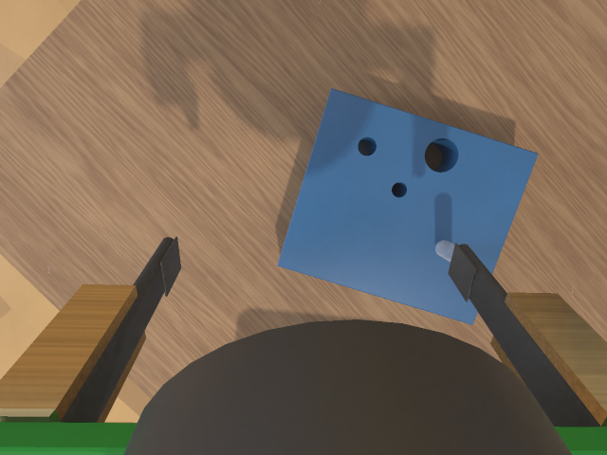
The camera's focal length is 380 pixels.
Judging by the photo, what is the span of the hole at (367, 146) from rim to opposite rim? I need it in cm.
Roughly 1.0 cm

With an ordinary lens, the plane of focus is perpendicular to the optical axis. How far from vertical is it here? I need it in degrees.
Roughly 83 degrees

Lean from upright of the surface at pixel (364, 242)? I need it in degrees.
Roughly 90 degrees

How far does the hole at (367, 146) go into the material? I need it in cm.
Roughly 1.8 cm

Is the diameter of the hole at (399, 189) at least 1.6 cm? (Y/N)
N

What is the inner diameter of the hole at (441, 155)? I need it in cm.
Roughly 1.7 cm

